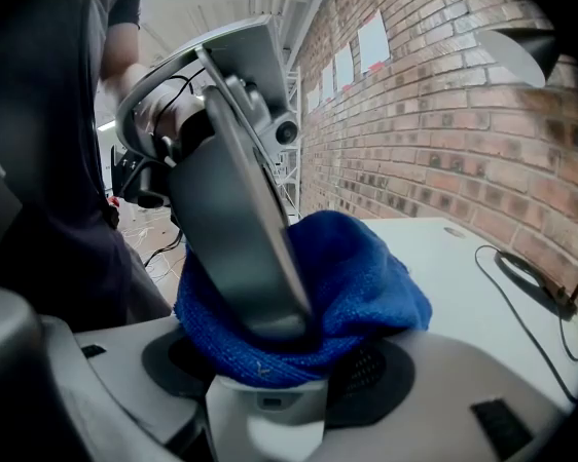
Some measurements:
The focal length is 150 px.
How far apart, point to point, are point (383, 113) and point (304, 179), in cm?
121.9
Which is farther away in this picture, point (245, 92) or point (401, 116)?
point (401, 116)
For this photo, is point (319, 179) or point (304, 179) closer to the camera?
point (319, 179)
Is point (391, 177) farther from the camera than point (209, 184), or is it the other way around?
point (391, 177)
What's the z-distance of point (383, 113) from the camera, in cm?
51.3
Measure how far point (391, 177) and point (401, 116) are from each other. [cm]
23.8
